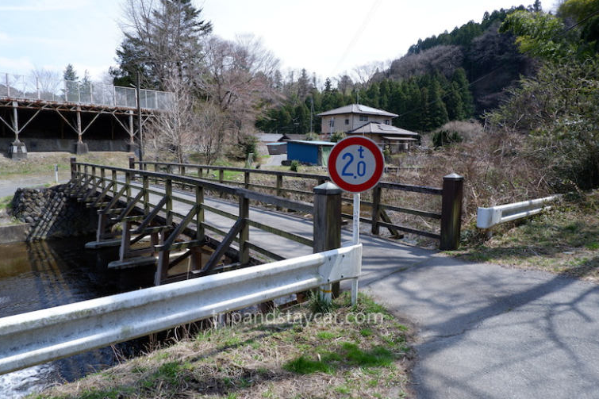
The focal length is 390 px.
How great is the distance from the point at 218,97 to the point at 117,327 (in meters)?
34.9

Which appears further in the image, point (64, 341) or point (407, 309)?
point (407, 309)

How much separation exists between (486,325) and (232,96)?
34664 mm

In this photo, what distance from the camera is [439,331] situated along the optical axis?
3343mm

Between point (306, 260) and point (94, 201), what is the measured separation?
42.4 ft

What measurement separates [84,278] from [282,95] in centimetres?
3485

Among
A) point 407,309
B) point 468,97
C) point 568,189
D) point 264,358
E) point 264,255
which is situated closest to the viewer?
point 264,358

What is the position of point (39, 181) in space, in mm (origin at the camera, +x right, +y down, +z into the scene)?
(-14546, -1021, 21659)

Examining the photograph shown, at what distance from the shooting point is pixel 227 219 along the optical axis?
29.6 ft

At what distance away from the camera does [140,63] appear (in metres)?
39.5

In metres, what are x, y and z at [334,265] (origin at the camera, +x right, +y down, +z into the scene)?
(0.32, 0.60, 3.52)

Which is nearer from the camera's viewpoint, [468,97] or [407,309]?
[407,309]

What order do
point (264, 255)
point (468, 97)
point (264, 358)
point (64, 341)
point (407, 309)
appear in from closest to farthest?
1. point (64, 341)
2. point (264, 358)
3. point (407, 309)
4. point (264, 255)
5. point (468, 97)

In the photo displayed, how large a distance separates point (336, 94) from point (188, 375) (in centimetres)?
8003

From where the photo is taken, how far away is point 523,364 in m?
2.77

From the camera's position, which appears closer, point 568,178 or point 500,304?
point 500,304

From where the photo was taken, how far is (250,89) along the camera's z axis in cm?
3594

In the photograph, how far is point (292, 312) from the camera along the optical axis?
3.78 m

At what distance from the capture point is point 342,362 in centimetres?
278

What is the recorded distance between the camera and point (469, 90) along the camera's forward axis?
205ft

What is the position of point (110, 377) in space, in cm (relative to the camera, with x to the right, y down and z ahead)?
(-122, 115, 250)

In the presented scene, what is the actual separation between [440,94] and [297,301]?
57.9m

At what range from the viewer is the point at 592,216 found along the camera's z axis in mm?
7318
